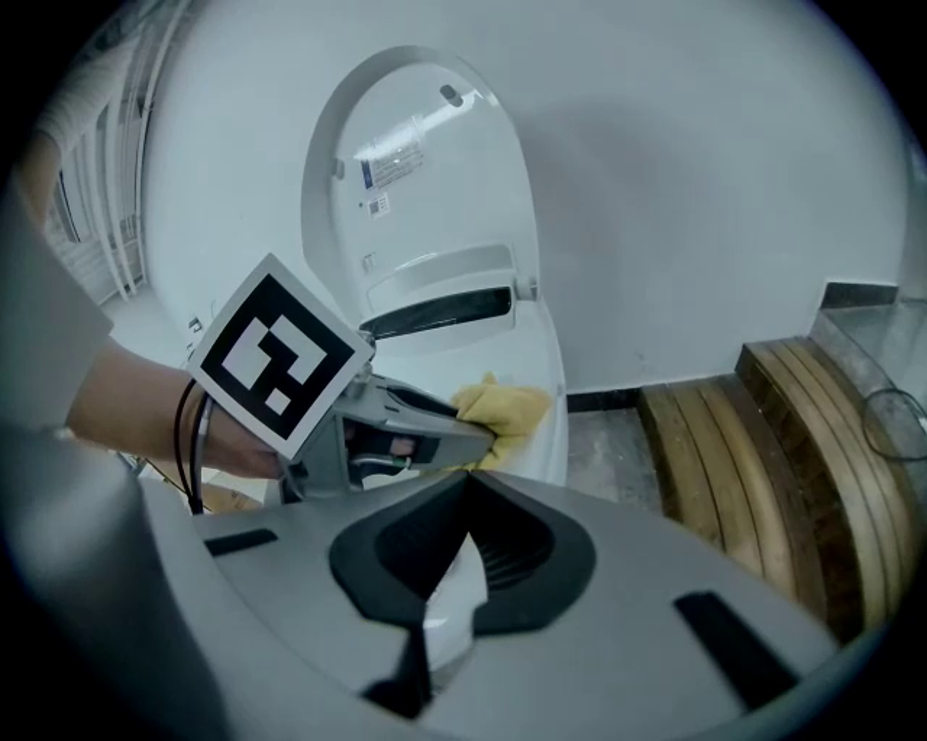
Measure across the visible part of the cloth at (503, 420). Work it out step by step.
Actual size ≈ 6.9 cm
Opposite edges: (468, 385), (526, 443)
Size in the image = √((526 − 468)² + (443 − 385)²) = 82 px
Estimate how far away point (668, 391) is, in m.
0.497
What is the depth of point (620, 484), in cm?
45.6
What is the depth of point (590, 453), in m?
0.552
